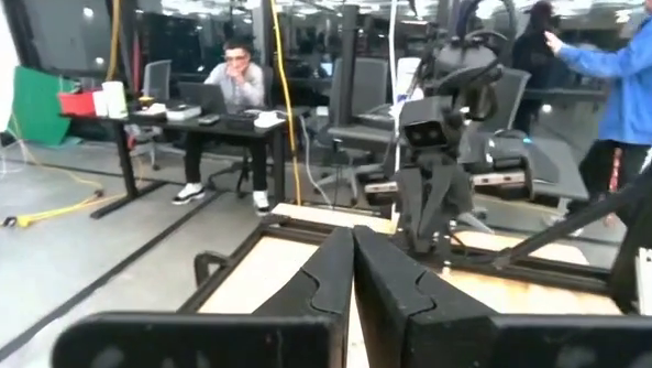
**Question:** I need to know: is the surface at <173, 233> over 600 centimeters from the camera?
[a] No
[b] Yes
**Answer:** a

